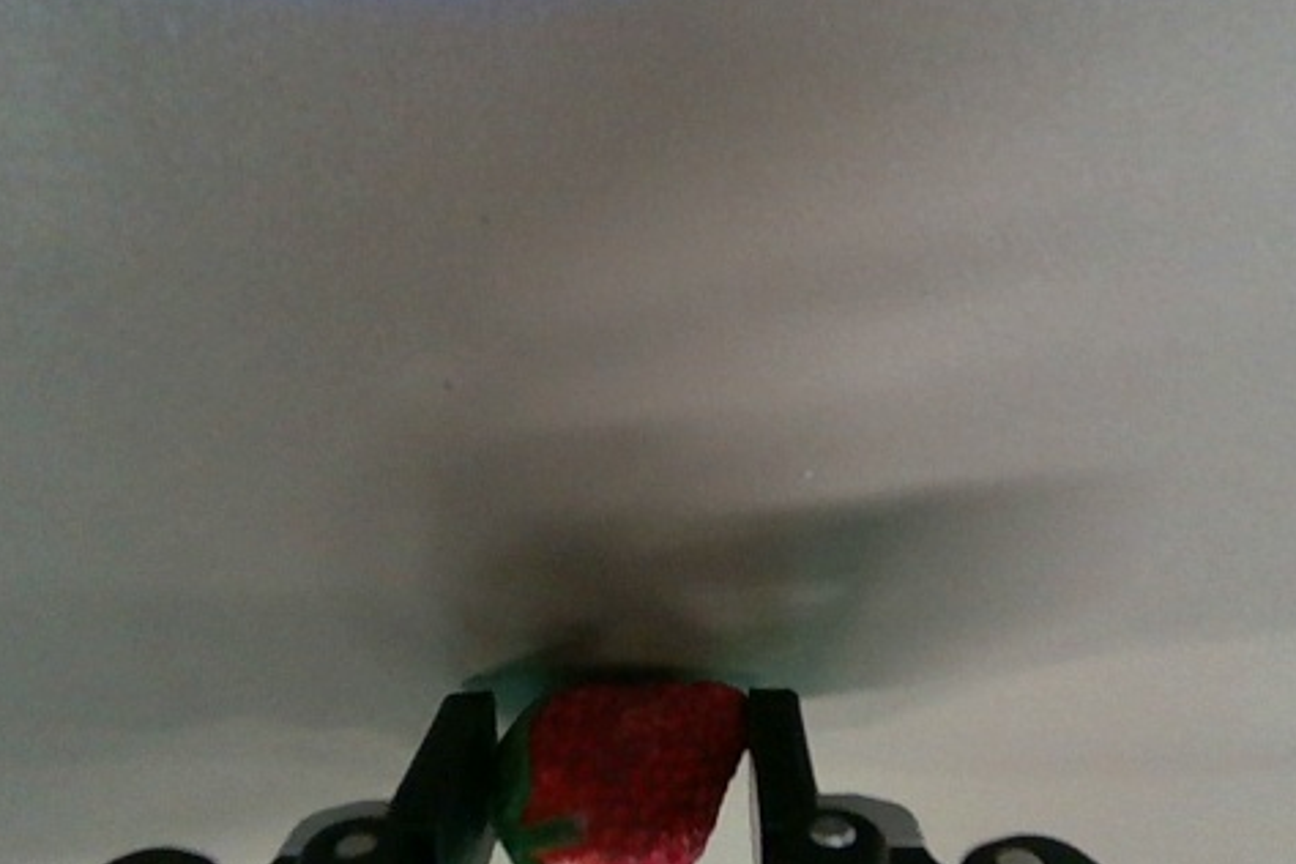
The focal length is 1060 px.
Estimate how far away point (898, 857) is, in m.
0.118
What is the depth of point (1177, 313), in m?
0.109
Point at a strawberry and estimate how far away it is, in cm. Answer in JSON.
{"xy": [613, 766], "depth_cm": 13.5}
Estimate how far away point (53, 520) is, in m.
0.123
